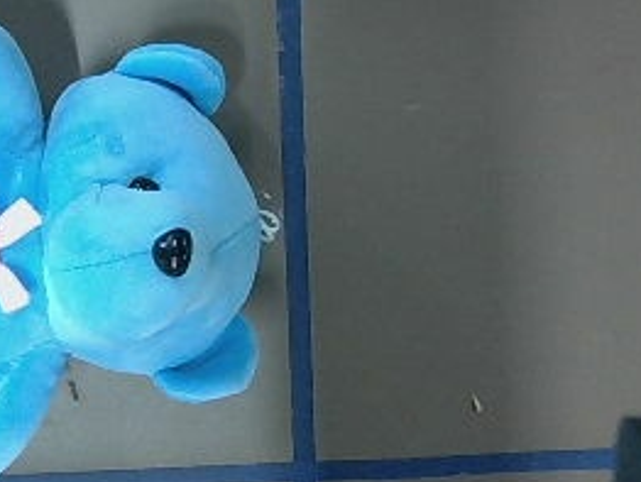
depth of the spot at pixel (172,209): 403 millimetres
d(the spot at pixel (453,397), the spot at pixel (461,6)): 167 millimetres
est. distance the spot at pixel (125,326) to the spot at pixel (42,52): 129 millimetres
the spot at pixel (42,52) range from camera: 453 millimetres
range to the spot at pixel (517,118): 481 millimetres
